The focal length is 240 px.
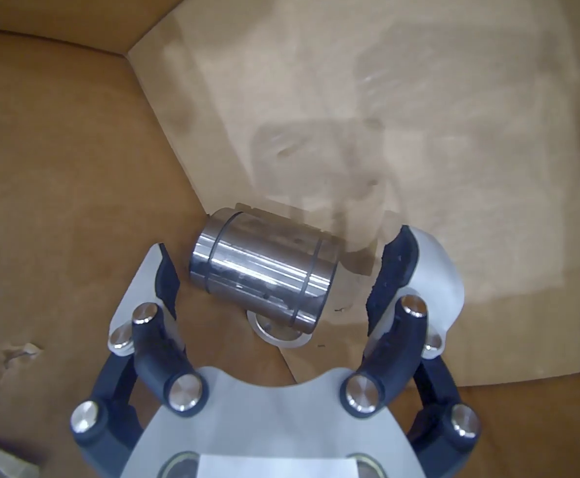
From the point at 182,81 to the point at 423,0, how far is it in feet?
0.40

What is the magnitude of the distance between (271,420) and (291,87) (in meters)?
0.13

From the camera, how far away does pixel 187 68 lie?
117 mm

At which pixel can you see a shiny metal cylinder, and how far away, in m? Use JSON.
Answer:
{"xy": [265, 272], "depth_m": 0.108}

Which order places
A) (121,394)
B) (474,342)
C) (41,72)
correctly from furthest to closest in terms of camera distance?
(474,342)
(41,72)
(121,394)

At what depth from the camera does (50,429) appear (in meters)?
0.07

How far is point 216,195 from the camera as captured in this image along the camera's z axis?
149mm

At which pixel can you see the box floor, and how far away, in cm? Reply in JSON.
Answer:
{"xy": [419, 130], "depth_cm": 10.3}

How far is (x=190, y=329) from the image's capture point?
0.13m

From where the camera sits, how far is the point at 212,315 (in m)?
0.15

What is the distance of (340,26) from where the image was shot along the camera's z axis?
93 mm

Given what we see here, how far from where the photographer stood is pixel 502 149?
9.7 cm

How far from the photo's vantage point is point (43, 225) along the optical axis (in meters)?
0.08

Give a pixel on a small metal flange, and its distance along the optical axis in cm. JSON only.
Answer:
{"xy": [278, 334], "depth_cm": 17.5}

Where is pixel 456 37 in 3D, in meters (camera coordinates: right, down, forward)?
(0.067, -0.081, 0.084)

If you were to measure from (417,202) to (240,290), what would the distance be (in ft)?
0.33

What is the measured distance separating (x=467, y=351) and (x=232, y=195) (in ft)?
0.60

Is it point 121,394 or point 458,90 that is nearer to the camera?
point 121,394

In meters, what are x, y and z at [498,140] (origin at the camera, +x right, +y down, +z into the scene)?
(0.091, -0.043, 0.096)

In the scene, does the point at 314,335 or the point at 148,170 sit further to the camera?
the point at 314,335
